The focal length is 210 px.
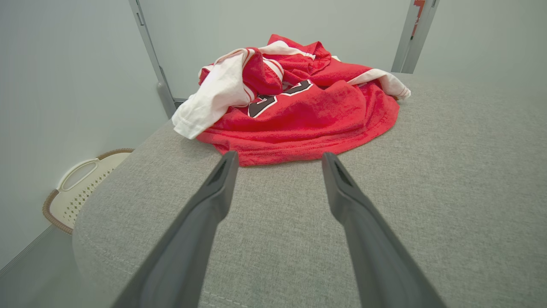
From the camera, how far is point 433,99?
0.321 meters

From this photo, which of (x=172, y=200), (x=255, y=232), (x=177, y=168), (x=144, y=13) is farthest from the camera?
(x=144, y=13)

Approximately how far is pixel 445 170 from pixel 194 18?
933mm

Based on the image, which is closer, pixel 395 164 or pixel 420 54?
pixel 395 164

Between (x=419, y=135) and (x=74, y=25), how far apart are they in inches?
29.39

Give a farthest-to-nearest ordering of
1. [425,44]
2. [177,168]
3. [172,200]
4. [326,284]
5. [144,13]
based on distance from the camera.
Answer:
[144,13] → [425,44] → [177,168] → [172,200] → [326,284]

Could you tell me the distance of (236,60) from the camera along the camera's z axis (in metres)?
0.244

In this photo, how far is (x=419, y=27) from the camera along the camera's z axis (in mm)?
640

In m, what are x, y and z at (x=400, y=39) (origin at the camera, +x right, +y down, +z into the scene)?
(0.419, -0.357, 0.673)

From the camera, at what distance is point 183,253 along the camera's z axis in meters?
0.061

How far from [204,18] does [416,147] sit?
86.5 cm

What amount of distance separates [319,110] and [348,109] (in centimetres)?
3.9

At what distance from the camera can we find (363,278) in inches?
2.46

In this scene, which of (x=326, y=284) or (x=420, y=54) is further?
(x=420, y=54)

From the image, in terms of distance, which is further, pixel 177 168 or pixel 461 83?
pixel 461 83

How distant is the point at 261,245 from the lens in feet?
0.585

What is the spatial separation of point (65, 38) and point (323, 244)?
0.689m

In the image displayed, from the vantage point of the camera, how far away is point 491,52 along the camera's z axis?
62.1 cm

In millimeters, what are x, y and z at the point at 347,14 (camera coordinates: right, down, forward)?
(243, -435, 671)

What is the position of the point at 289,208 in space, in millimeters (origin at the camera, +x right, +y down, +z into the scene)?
(15, 58, 197)

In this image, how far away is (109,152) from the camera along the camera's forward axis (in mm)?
606

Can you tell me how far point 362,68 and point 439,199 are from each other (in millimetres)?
185

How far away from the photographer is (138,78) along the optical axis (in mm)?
653
